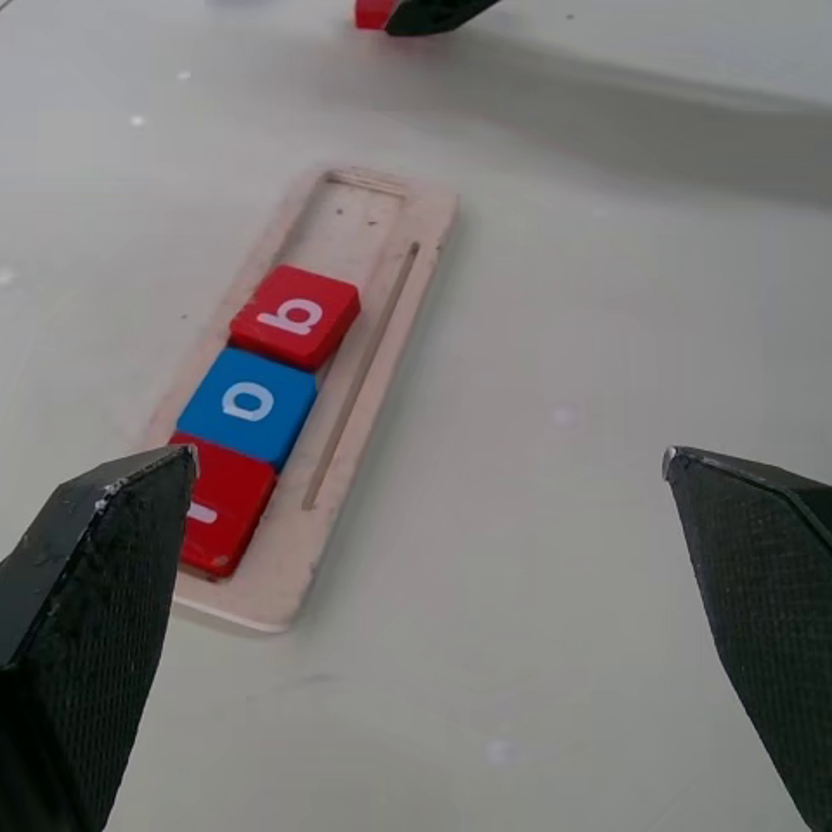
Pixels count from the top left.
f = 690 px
The wooden tray at (368, 229) lies at roughly 9 inches from the camera.
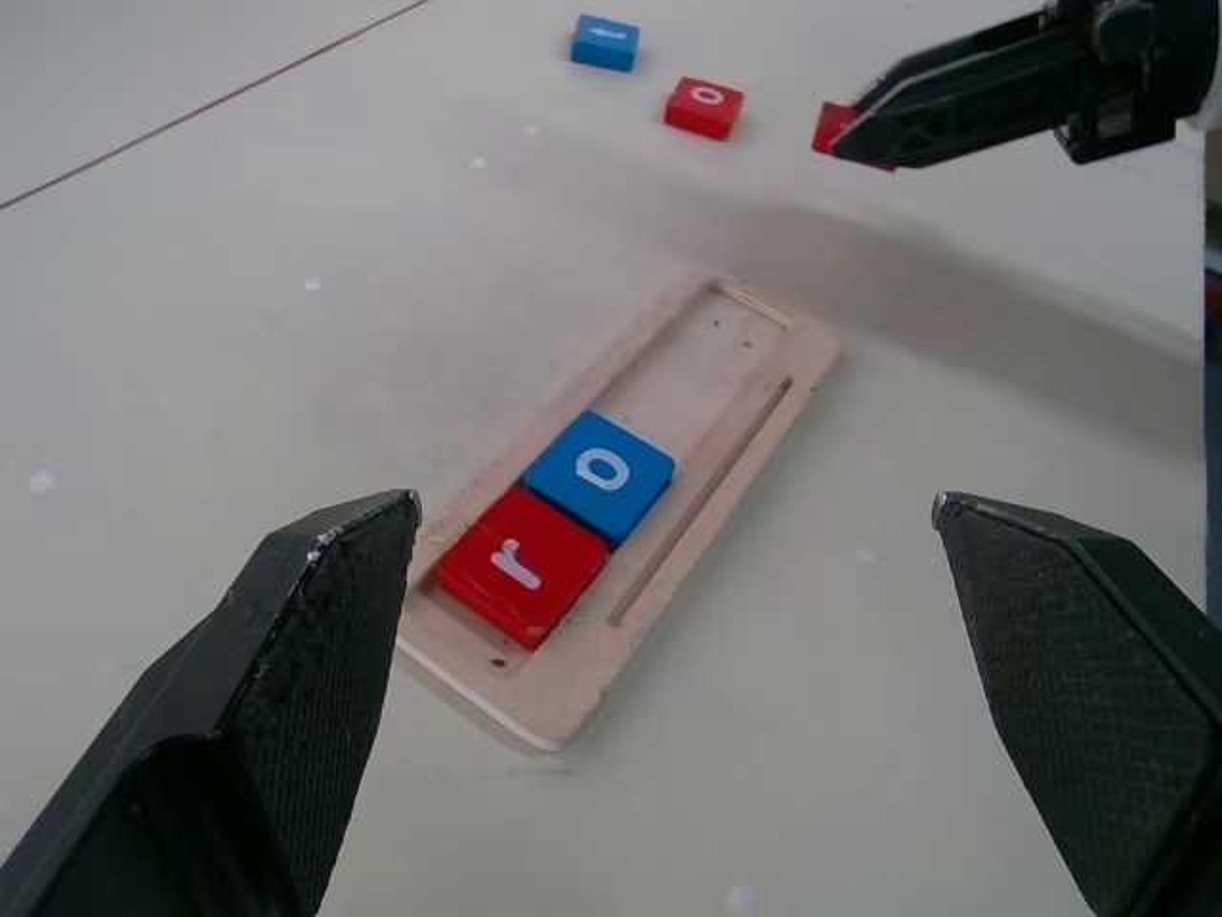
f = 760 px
The blue tile at (600, 472) lies at roughly 8 inches from the camera.
